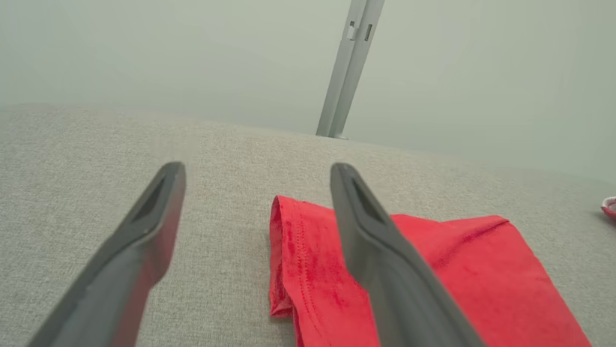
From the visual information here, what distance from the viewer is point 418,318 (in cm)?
6.9

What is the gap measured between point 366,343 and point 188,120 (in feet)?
1.231

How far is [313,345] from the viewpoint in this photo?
0.204 meters

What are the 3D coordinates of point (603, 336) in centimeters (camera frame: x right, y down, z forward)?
(23.4, 13.0, 32.8)

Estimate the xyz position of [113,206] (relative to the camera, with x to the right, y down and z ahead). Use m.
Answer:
(-0.167, 0.029, 0.295)

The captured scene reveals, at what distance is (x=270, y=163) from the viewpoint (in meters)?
0.425

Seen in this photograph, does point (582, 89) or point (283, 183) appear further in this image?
point (582, 89)

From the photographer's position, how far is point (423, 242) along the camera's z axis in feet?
0.929

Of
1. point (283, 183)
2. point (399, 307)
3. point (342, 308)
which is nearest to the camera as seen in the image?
point (399, 307)

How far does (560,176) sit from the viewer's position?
0.652 meters

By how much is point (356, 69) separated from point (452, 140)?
0.322 meters

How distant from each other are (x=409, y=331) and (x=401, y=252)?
1.6 centimetres

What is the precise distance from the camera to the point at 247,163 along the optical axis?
41.1 centimetres

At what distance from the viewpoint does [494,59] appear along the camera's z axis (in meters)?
0.884

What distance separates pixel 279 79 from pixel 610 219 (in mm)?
591

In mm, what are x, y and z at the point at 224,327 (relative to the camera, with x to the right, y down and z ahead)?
(-55, 102, 238)

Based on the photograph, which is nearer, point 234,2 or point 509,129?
point 234,2

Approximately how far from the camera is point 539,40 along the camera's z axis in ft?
2.888

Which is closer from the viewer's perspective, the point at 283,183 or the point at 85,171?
the point at 85,171

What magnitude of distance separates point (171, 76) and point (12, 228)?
22.54 inches

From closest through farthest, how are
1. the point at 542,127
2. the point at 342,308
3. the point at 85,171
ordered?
1. the point at 342,308
2. the point at 85,171
3. the point at 542,127

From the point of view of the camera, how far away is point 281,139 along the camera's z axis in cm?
50.2
